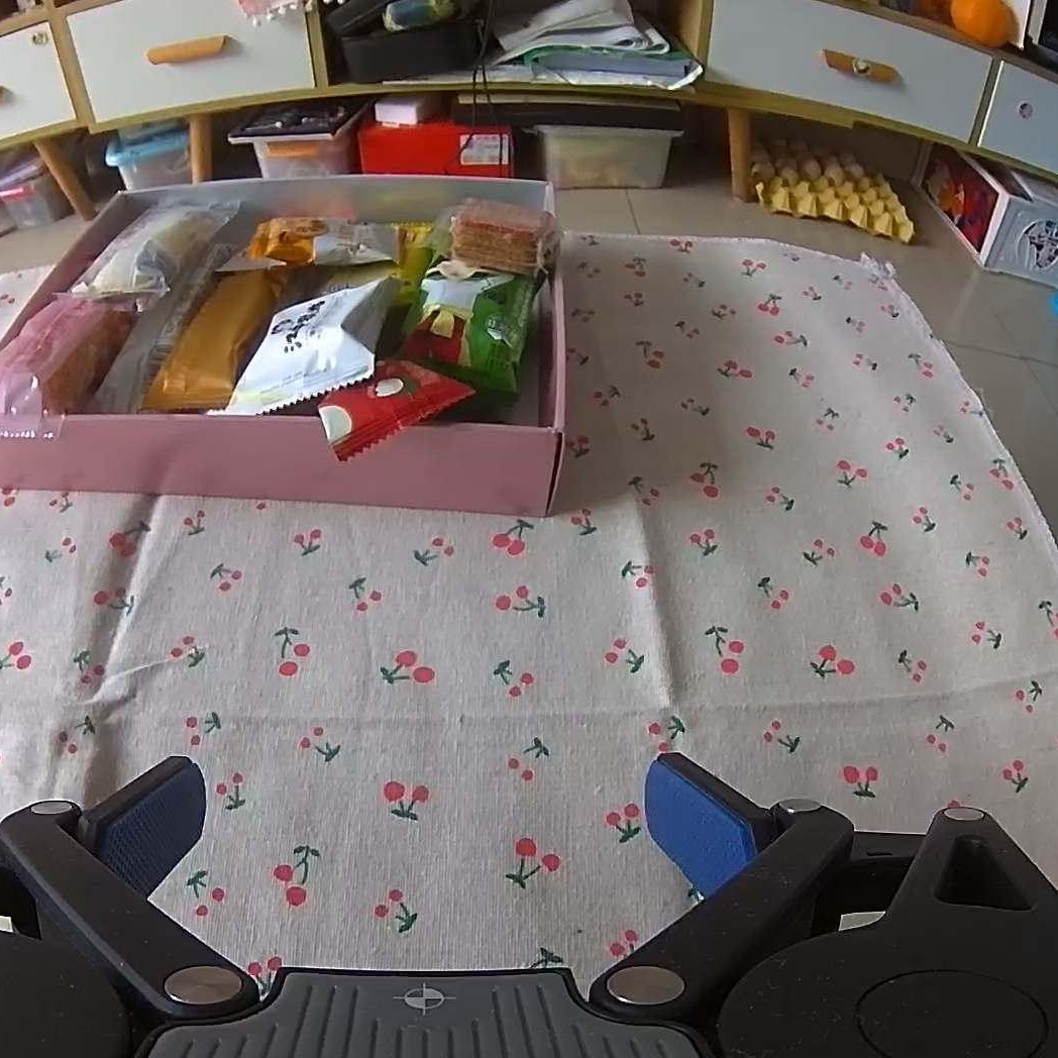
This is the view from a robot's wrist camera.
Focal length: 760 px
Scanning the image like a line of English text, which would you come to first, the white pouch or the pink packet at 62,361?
the pink packet
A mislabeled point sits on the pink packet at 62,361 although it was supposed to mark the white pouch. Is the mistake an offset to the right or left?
left
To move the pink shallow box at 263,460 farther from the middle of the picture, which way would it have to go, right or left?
left
